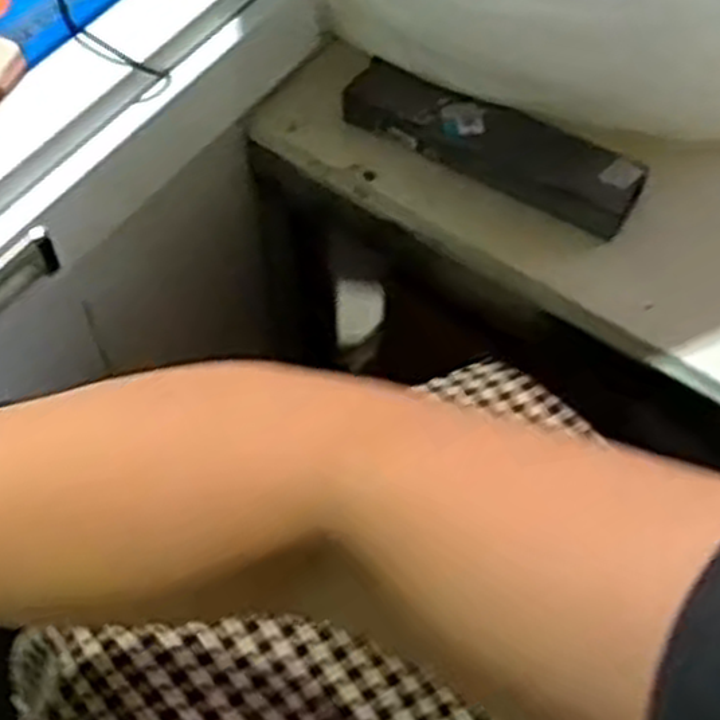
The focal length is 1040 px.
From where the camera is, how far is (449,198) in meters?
0.667

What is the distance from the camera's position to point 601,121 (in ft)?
2.120

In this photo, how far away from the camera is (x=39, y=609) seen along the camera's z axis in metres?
0.326

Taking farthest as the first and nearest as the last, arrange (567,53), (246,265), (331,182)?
(246,265) → (331,182) → (567,53)

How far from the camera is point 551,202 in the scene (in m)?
0.658

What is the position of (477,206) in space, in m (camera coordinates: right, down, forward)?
(0.074, -0.099, 0.668)

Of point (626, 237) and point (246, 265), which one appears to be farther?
point (246, 265)

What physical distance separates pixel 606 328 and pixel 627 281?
3.3cm

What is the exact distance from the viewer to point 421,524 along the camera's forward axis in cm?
28.4

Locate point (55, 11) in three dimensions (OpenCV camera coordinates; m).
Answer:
(-0.184, -0.211, 0.599)

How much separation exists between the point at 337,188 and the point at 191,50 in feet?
0.449

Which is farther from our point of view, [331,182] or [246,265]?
[246,265]

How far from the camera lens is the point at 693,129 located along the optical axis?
26.33 inches

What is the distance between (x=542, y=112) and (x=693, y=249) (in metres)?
0.125

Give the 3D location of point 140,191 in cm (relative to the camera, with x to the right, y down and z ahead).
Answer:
(-13.3, -10.2, 61.3)

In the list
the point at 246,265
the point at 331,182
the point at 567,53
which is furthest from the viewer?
the point at 246,265

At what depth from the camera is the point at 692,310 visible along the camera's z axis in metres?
0.638

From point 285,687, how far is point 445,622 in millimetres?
241

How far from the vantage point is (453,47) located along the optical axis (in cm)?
63.0

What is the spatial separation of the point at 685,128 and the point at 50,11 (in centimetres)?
40.3

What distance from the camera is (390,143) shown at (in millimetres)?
687

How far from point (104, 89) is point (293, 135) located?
0.153 metres
